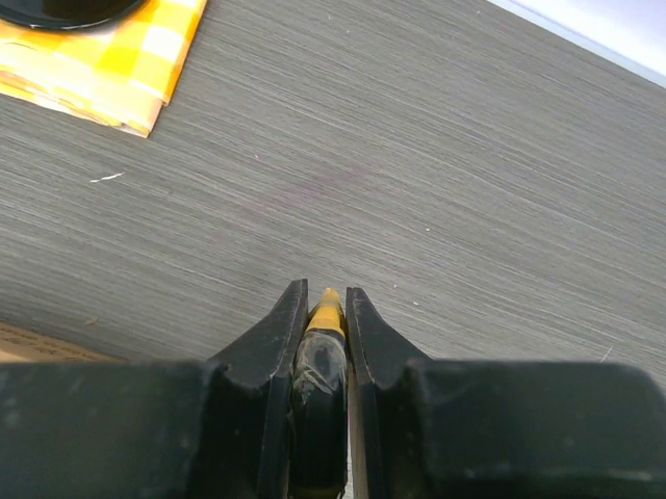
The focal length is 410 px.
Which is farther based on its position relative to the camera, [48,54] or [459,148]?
[459,148]

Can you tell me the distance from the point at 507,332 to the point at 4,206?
392 millimetres

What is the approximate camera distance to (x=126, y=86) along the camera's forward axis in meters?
0.30

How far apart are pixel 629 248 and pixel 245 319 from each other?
0.36 meters

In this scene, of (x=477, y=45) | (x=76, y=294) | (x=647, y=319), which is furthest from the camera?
(x=477, y=45)

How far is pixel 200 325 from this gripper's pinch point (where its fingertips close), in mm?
174

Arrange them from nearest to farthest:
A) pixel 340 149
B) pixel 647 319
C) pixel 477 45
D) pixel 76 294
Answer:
pixel 76 294 → pixel 340 149 → pixel 647 319 → pixel 477 45

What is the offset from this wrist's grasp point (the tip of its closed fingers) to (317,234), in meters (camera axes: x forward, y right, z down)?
(0.176, -0.011, -0.030)

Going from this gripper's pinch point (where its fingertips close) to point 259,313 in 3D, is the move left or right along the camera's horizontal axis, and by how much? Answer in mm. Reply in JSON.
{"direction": "left", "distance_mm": 53}

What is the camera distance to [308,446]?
78 millimetres

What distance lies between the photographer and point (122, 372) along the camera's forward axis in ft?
0.11

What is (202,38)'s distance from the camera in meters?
0.34

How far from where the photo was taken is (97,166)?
0.30 meters

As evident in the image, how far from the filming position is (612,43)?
44.3cm

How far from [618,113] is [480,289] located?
0.861ft

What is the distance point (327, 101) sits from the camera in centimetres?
35.5

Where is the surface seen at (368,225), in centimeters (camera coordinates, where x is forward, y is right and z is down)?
(33.6, 2.8, -2.0)

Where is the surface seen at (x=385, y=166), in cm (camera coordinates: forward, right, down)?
(35.2, 4.4, -7.1)

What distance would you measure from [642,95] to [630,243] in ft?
0.58

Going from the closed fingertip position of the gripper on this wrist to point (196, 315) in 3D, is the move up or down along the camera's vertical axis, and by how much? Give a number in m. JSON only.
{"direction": "down", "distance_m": 0.030}

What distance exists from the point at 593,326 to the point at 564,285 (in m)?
0.04

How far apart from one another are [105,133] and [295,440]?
31.0 cm

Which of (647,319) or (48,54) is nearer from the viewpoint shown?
(48,54)

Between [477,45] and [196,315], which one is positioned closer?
[196,315]

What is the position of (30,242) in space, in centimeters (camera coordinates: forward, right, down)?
(28.0, -21.1, -0.4)

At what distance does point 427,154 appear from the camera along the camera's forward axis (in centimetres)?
36.3

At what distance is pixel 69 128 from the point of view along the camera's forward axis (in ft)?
1.00
